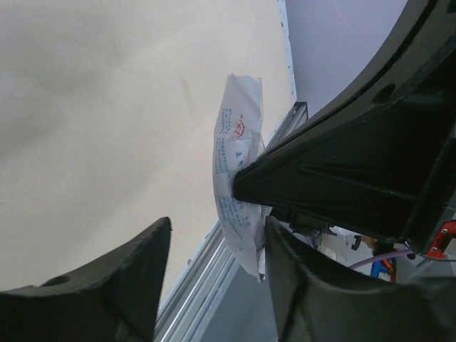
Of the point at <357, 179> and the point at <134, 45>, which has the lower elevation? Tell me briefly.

It's the point at <134, 45>.

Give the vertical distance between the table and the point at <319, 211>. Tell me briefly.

It's 19.5 cm up.

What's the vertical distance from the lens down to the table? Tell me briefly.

It's 22.4 cm up.

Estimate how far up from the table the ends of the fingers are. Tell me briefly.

The drop is 14.5 cm.

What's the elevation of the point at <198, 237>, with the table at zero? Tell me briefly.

Its height is 0.0 cm.

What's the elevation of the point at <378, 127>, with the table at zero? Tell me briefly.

Its height is 21.5 cm.

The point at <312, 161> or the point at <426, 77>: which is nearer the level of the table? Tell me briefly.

The point at <312, 161> is lower.

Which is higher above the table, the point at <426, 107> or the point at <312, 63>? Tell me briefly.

It's the point at <426, 107>.

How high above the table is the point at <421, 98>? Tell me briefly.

It's 22.8 cm up.

